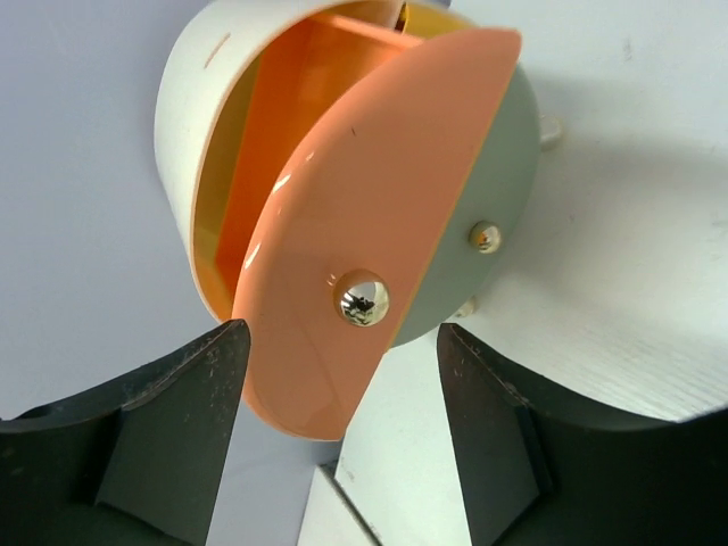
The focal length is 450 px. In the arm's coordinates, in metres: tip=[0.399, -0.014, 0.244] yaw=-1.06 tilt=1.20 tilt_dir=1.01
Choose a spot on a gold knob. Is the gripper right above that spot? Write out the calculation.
Gold knob: pixel (362, 298)
Spot straight below the gripper: (621, 323)
Offset right in the picture ≈ -0.023 m
Offset up in the picture ≈ 0.012 m
Picture right, in the arm's axes = (cos(yaw), sin(yaw)) = (cos(-1.06), sin(-1.06)) = (0.489, -0.872)
Picture up, in the arm's axes = (-sin(yaw), cos(yaw)) = (0.872, 0.489)
Move = offset right × picture right + offset up × picture up = -0.023 × (0.489, -0.872) + 0.012 × (0.872, 0.489) = (-0.001, 0.026) m
Goal = tip + move = (0.399, -0.014) + (-0.001, 0.026) = (0.398, 0.012) m
Length of the move = √((-0.001)² + 0.026²) = 0.026 m
Lined up (within 0.02 m)? 0.026 ≥ 0.02, so no
